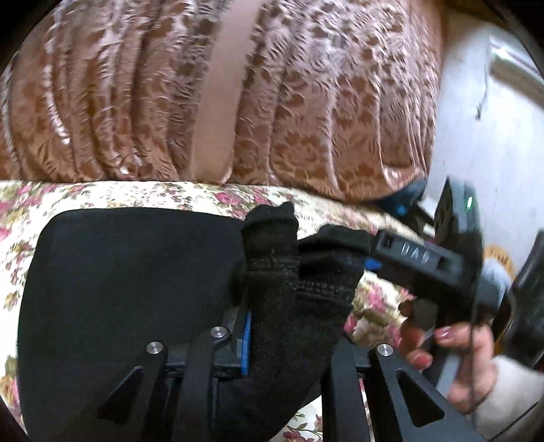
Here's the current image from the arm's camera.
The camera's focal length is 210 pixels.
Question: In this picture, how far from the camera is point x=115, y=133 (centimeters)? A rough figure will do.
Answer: 35cm

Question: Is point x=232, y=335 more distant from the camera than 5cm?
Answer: yes

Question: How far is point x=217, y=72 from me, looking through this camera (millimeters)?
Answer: 345mm

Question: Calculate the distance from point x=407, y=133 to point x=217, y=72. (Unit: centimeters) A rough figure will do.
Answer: 70cm

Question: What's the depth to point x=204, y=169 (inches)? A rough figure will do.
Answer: 20in

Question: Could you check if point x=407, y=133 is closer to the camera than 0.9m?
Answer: yes

